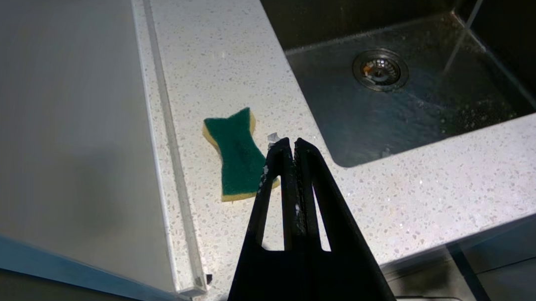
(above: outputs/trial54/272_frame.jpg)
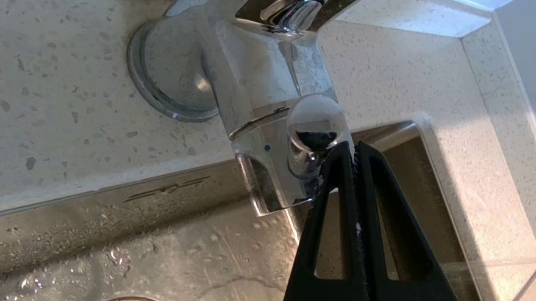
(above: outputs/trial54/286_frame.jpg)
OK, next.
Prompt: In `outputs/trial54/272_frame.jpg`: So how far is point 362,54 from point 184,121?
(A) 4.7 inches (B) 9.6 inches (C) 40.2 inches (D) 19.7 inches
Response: (D)

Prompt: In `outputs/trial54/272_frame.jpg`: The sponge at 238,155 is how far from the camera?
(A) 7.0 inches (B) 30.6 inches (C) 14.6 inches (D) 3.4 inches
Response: (C)

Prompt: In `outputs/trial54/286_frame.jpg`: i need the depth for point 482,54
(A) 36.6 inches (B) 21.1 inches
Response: (B)

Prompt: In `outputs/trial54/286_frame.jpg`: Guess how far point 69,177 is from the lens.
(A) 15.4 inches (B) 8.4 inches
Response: (B)

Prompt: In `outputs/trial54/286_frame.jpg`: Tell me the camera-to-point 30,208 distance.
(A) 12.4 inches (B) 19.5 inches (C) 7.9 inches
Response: (C)

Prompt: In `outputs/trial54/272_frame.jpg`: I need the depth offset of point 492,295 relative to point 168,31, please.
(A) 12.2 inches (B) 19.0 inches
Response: (B)

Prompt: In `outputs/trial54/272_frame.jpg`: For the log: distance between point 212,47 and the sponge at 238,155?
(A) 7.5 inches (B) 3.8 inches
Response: (A)

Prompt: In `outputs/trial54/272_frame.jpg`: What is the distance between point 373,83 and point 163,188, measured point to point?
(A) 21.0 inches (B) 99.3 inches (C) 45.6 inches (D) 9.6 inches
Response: (A)

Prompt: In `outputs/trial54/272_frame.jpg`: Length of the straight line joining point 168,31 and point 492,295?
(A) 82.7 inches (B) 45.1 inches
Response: (B)

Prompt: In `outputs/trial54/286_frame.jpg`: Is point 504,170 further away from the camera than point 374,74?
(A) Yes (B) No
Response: (A)

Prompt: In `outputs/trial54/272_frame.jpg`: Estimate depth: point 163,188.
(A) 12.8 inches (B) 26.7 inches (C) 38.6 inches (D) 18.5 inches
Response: (A)

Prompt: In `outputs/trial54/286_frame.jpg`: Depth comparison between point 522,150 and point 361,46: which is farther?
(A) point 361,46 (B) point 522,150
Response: (B)

